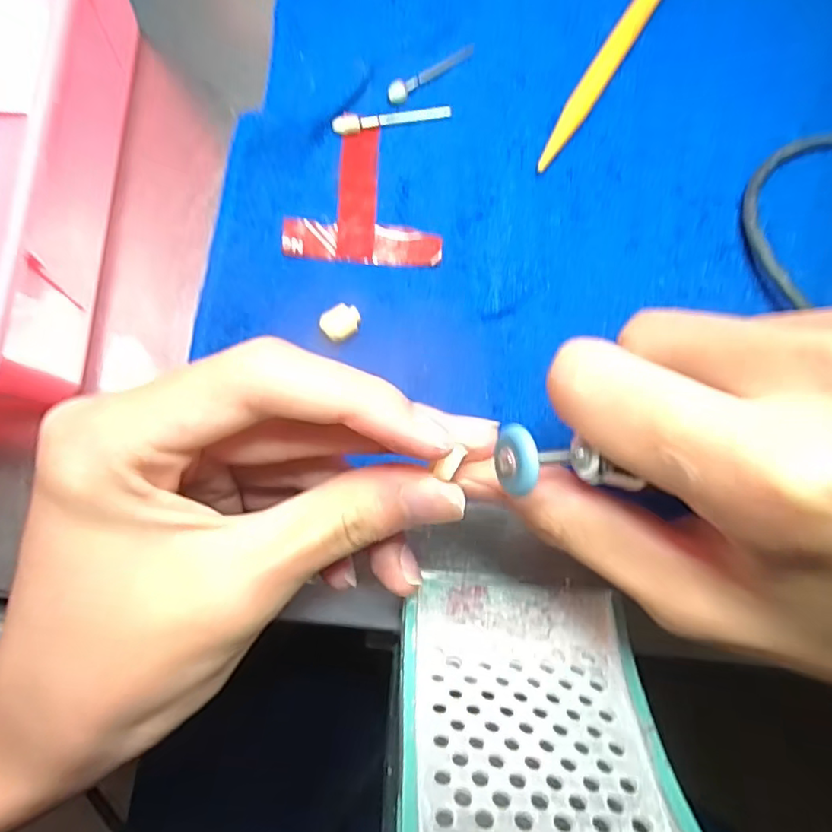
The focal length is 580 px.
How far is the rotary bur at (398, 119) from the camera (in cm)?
22.5
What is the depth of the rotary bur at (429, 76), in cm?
22.9
